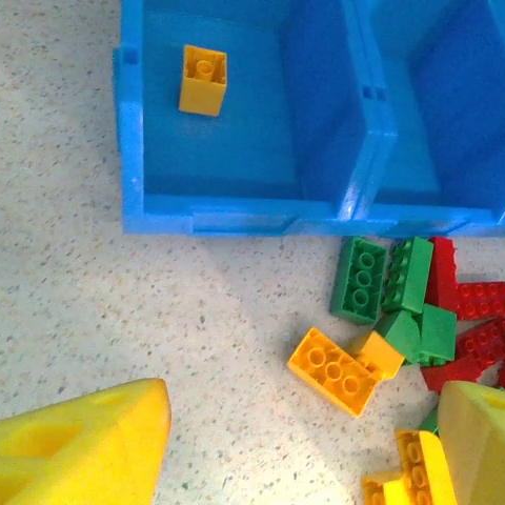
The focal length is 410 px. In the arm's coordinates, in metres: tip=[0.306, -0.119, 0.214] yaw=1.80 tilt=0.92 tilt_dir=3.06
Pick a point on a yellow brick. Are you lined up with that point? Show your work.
Yellow brick: pixel (317, 362)
Where the gripper would land if it went straight down: (189, 410)
Gap right in the image ≈ 0.083 m
Gap up in the image ≈ 0.033 m
Image right, in the arm's axes = (cos(yaw), sin(yaw)) = (cos(1.80), sin(1.80)) = (-0.227, 0.974)
Image up, in the arm's axes = (-sin(yaw), cos(yaw)) = (-0.974, -0.227)
Move = gap right × image right + gap up × image up = 0.083 × (-0.227, 0.974) + 0.033 × (-0.974, -0.227) = (-0.051, 0.073) m
New position = tip + move = (0.306, -0.119) + (-0.051, 0.073) = (0.255, -0.046) m
Length of the move = √((-0.051)² + 0.073²) = 0.089 m
Lined up (within 0.02 m)? 0.089 ≥ 0.02, so no
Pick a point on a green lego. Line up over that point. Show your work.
Green lego: pixel (359, 278)
Where the gripper would land if it went straight down: (189, 410)
Gap right in the image ≈ 0.121 m
Gap up in the image ≈ 0.101 m
Image right, in the arm's axes = (cos(yaw), sin(yaw)) = (cos(1.80), sin(1.80)) = (-0.227, 0.974)
Image up, in the arm's axes = (-sin(yaw), cos(yaw)) = (-0.974, -0.227)
Move = gap right × image right + gap up × image up = 0.121 × (-0.227, 0.974) + 0.101 × (-0.974, -0.227) = (-0.126, 0.095) m
New position = tip + move = (0.306, -0.119) + (-0.126, 0.095) = (0.180, -0.024) m
Length of the move = √((-0.126)² + 0.095²) = 0.158 m
Lined up to begin with (within 0.02 m)? 0.158 ≥ 0.02, so no
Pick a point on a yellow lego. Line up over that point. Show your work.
Yellow lego: pixel (205, 65)
Where the gripper would land if it went straight down: (189, 410)
Gap right in the image ≈ -0.021 m, ignoring height (the point only appears right of the landing spot because of the viewpoint)
Gap up in the image ≈ 0.246 m
Image right, in the arm's axes = (cos(yaw), sin(yaw)) = (cos(1.80), sin(1.80)) = (-0.227, 0.974)
Image up, in the arm's axes = (-sin(yaw), cos(yaw)) = (-0.974, -0.227)
Move = gap right × image right + gap up × image up = -0.021 × (-0.227, 0.974) + 0.246 × (-0.974, -0.227) = (-0.235, -0.076) m
New position = tip + move = (0.306, -0.119) + (-0.235, -0.076) = (0.071, -0.195) m
Length of the move = √((-0.235)² + (-0.076)²) = 0.247 m
Lined up to begin with (within 0.02 m)? 0.247 ≥ 0.02, so no
